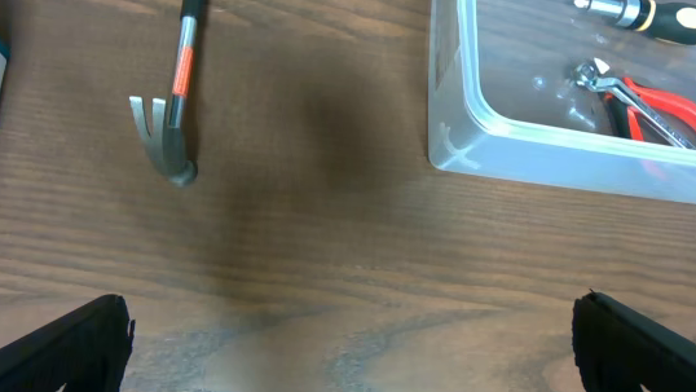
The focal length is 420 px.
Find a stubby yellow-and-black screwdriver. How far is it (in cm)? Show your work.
Position in the image: (678, 22)
Opposite edges: (647, 33), (653, 0)
Size in pixels = √((653 - 647)² + (33 - 0)²) = 34 px
Actual size ≈ 2.6 cm
Depth = focal length × actual size / size in pixels = 420 × 2.6 / 34 = 32.1 cm
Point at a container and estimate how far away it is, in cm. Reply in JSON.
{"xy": [520, 126], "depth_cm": 18.6}
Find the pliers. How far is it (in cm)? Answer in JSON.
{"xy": [631, 100], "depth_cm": 29.9}
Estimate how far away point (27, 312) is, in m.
0.217
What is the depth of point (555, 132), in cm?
18.9
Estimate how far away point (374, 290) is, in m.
0.250
